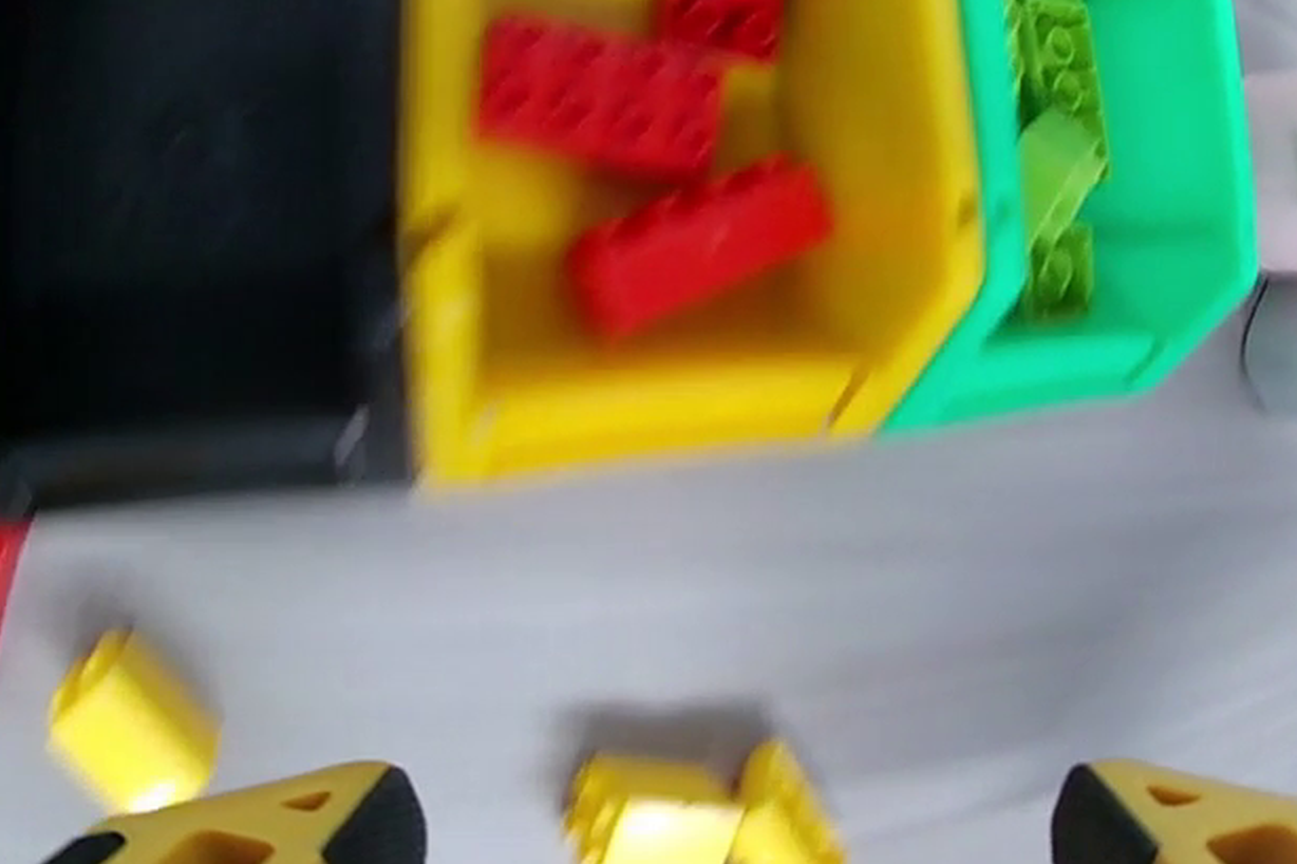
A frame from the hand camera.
<question>Can u tell how long the red lego at (702, 239) is
Report lengths in cm. Just the number.</question>
<answer>6.7</answer>
<question>Give the depth of the yellow brick at (649, 829) relative to the camera. Report lengths in cm. Just the number.</question>
<answer>23.0</answer>
<question>Width of the red lego at (702, 239) please. Report lengths in cm. Just the number.</question>
<answer>2.6</answer>
<question>Estimate how far from the lens the red lego at (702, 239) is. Report lengths in cm. Just the number.</question>
<answer>21.0</answer>
